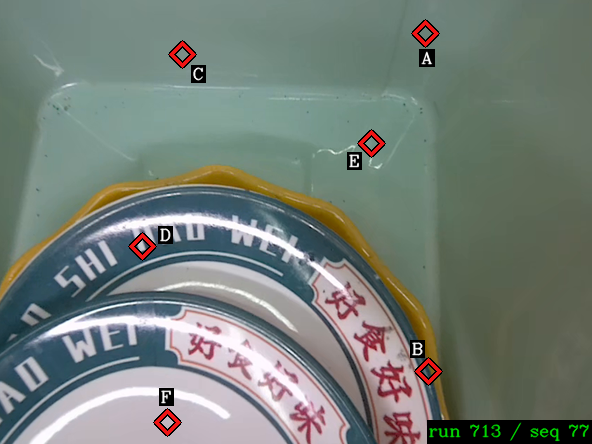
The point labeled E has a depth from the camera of 23 centimetres.
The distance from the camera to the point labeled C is 22 centimetres.
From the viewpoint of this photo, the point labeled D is 18 centimetres away.
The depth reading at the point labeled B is 17 centimetres.
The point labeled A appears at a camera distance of 19 centimetres.
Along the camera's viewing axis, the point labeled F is 17 centimetres out.
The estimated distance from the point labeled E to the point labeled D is 12 centimetres.
